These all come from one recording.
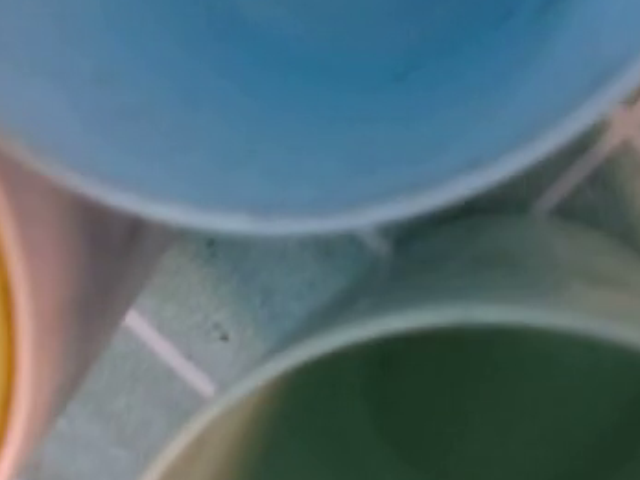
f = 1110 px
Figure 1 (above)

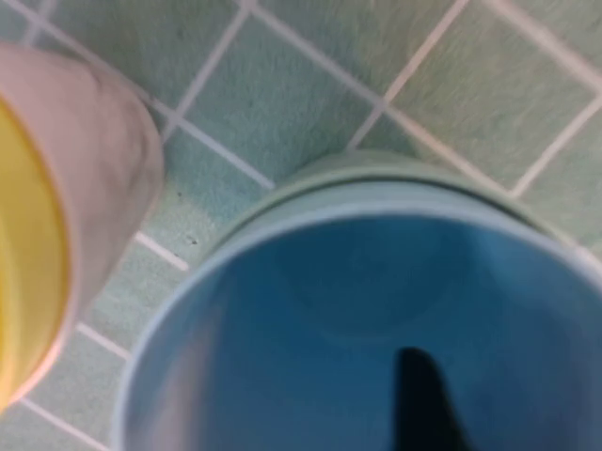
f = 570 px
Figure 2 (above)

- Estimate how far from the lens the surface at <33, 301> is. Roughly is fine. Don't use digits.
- Eight centimetres
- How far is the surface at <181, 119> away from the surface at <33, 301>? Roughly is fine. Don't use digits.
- Ten centimetres
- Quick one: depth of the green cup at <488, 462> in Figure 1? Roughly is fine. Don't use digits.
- Eighteen centimetres
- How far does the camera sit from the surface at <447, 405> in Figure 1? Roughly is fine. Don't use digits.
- Eighteen centimetres
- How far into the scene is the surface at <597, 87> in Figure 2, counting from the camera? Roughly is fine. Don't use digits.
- Sixteen centimetres
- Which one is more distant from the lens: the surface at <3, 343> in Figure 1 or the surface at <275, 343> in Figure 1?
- The surface at <275, 343> in Figure 1
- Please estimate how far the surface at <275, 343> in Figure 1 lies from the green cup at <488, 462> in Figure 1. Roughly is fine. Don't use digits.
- Four centimetres
